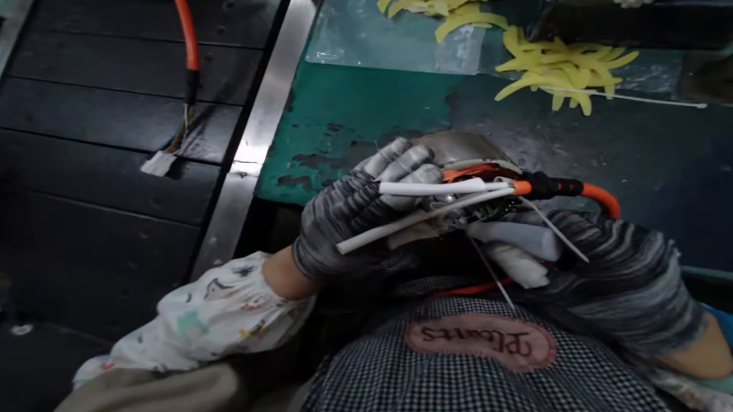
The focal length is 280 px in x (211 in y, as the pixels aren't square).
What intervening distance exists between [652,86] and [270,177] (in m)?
0.43

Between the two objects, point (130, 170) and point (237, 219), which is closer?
point (237, 219)

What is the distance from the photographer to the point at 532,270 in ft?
0.58

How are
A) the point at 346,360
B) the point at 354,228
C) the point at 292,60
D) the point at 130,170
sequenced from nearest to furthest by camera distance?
the point at 354,228 < the point at 346,360 < the point at 292,60 < the point at 130,170

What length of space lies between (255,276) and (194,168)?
0.714 ft

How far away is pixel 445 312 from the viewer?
11.94 inches

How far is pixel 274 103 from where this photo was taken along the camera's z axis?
1.123 ft

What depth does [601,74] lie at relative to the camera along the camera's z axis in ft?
0.85

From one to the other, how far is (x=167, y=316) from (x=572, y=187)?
1.105 ft

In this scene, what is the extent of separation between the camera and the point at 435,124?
302 millimetres

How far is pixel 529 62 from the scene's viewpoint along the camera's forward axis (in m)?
0.28

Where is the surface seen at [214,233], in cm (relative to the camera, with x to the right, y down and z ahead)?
(-18.2, 4.2, 36.2)

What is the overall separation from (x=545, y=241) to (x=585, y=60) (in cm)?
27.3

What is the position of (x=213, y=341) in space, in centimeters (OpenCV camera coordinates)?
(-11.7, 13.8, 24.2)

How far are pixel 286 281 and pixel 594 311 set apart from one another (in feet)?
0.72

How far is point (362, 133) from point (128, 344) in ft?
1.12

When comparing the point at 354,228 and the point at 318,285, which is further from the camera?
the point at 318,285

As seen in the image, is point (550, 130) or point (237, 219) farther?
point (237, 219)

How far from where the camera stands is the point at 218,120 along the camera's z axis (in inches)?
14.27

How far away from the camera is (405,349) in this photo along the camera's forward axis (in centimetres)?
23.7

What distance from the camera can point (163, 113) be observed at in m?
0.39

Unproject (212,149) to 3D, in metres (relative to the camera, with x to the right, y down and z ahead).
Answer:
(-0.192, -0.096, 0.366)

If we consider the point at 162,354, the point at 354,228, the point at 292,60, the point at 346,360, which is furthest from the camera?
the point at 292,60
